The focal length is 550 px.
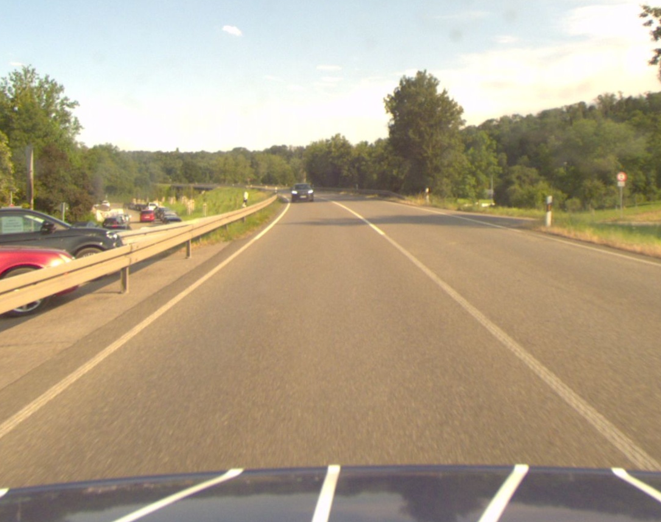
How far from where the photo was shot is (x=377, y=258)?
11748mm

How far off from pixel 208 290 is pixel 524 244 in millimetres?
8172

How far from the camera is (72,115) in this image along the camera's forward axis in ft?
255

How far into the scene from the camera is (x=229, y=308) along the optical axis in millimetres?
7753

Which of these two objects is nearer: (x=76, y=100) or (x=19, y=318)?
(x=19, y=318)

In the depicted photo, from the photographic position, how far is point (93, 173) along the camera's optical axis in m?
57.8

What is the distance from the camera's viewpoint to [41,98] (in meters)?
71.0

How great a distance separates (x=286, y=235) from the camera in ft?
59.9

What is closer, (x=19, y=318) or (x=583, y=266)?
(x=19, y=318)

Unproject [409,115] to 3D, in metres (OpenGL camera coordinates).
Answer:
(6.31, 11.72, -43.29)

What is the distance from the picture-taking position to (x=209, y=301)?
828cm

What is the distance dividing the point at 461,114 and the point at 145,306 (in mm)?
41543

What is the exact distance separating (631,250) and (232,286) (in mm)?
8581

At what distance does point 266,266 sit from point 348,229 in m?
8.52

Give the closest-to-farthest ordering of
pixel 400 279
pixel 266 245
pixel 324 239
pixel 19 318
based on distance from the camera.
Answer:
pixel 19 318
pixel 400 279
pixel 266 245
pixel 324 239

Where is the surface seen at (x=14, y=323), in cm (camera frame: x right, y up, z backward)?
(-298, -56, -536)

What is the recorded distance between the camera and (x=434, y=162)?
44.2 metres

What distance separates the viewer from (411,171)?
48.2 metres

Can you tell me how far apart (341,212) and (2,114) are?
5643 cm

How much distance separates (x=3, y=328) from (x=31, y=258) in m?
3.08

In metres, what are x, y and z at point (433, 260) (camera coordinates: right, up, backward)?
(2.12, 0.07, -11.49)

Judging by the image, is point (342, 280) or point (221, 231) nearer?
point (342, 280)

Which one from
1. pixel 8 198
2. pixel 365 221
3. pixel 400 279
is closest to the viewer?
pixel 400 279
